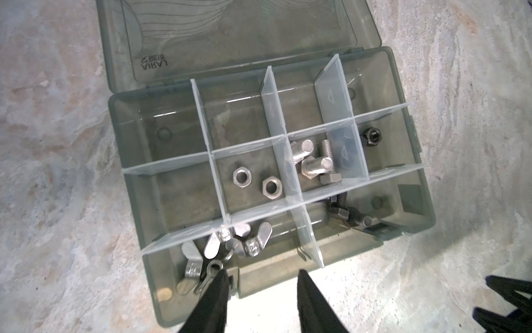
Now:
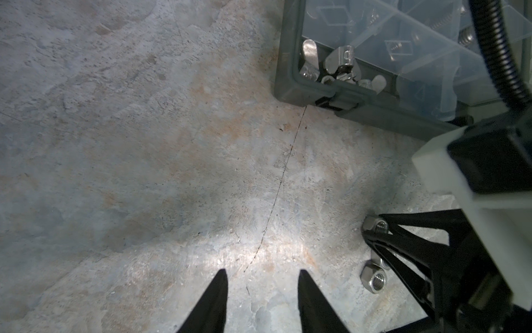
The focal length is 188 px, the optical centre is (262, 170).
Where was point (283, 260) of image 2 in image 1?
out of view
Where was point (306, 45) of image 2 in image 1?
[184, 247]
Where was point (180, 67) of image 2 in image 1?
[100, 313]
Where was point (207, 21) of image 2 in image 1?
[106, 267]
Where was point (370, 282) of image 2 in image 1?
out of view
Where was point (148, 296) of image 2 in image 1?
out of view
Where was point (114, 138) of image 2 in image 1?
out of view
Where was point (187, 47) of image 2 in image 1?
[99, 296]
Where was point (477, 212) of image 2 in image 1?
out of view
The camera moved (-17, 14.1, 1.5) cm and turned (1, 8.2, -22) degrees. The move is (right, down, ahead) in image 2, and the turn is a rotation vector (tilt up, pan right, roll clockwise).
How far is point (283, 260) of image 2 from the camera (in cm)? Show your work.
Same point in image 1: out of view, so can't triangulate
Depth ~ 17.9 cm
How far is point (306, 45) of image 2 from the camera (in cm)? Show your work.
Same point in image 1: (184, 247)
Lens distortion: small, but non-square pixels can throw off triangulation
Depth ~ 16.6 cm
